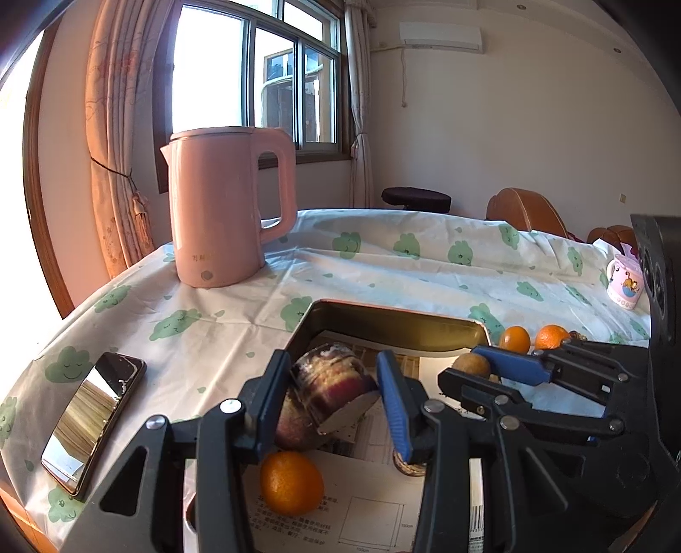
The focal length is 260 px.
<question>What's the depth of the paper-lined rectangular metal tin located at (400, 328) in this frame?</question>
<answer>Close to 8.6 inches.</answer>
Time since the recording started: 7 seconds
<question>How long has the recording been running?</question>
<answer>The recording has been running for 7 seconds.</answer>
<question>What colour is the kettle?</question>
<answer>Pink</answer>
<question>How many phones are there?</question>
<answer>One phone</answer>
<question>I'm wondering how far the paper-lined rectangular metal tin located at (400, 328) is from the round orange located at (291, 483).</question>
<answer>I get 6.0 inches.</answer>
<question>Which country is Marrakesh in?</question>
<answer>Morocco</answer>
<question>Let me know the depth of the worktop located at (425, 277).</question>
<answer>That's 13.8 inches.</answer>
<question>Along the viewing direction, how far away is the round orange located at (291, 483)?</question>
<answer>Estimated at 4.0 inches.</answer>
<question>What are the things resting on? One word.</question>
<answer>Table</answer>
